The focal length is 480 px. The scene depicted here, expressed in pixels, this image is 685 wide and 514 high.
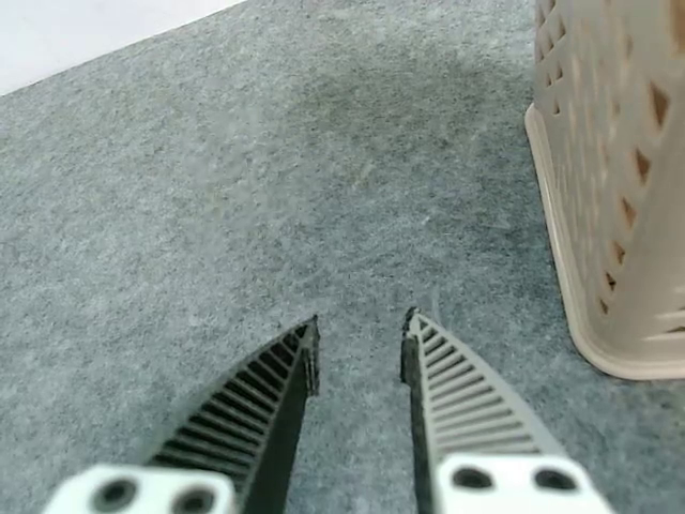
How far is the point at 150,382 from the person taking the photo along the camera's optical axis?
0.22m

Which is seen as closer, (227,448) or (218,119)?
(227,448)

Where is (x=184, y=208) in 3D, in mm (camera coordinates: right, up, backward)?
(-90, 28, -276)

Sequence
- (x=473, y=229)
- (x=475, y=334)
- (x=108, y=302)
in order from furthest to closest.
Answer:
(x=108, y=302)
(x=473, y=229)
(x=475, y=334)

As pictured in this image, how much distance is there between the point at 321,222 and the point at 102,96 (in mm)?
247

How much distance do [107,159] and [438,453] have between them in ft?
1.03

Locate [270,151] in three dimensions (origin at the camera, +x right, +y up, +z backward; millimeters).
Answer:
(-42, 61, -281)

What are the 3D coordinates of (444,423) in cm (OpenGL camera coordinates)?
(2.0, -3.2, -9.4)

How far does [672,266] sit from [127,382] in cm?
21.4

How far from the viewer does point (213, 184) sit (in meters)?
0.28

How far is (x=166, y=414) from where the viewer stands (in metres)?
0.21

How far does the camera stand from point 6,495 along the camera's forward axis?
209 millimetres

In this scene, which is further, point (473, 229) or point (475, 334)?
point (473, 229)

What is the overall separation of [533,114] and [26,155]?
1.154 feet

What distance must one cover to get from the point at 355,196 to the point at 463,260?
2.63 inches

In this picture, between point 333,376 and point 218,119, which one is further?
point 218,119

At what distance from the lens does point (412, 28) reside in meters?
0.31

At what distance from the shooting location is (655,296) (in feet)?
0.41

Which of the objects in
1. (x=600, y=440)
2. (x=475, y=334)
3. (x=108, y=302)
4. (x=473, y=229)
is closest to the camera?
(x=600, y=440)

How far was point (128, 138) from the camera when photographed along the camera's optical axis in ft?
1.09

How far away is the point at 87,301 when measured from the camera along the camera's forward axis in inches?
10.19

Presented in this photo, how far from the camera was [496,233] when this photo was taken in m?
0.21

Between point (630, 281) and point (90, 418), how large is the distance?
220 millimetres
